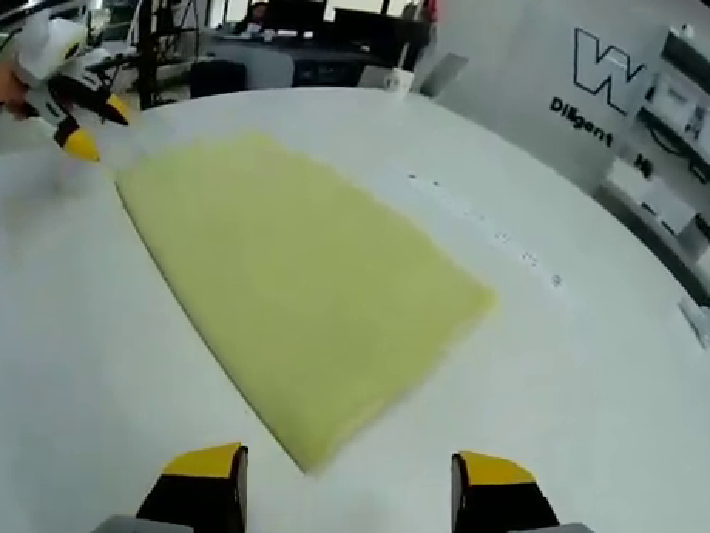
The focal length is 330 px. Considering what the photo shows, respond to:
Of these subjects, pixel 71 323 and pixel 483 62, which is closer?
pixel 71 323

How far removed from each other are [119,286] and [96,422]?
0.353 feet

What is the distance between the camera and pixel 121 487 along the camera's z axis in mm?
106

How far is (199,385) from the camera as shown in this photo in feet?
0.54

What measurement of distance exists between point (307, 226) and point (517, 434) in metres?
0.24

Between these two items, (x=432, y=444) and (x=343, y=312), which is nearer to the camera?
(x=432, y=444)

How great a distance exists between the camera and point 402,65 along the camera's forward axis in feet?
7.39

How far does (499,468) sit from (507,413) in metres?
0.14

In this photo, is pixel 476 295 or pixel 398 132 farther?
pixel 398 132

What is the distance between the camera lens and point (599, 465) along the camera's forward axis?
0.17m

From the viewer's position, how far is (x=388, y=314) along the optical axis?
0.23 metres

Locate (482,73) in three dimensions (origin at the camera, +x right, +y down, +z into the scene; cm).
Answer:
(95.4, -146.8, 201.2)

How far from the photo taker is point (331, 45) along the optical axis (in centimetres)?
205.9

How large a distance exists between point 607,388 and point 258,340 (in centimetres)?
31.6

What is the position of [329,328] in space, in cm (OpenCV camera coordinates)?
(-1.6, 4.0, 21.0)

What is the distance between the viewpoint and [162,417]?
14.3 cm

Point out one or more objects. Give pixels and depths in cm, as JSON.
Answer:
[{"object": "garment", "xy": [298, 280], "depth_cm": 23.5}]

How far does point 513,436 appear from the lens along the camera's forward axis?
18.1cm
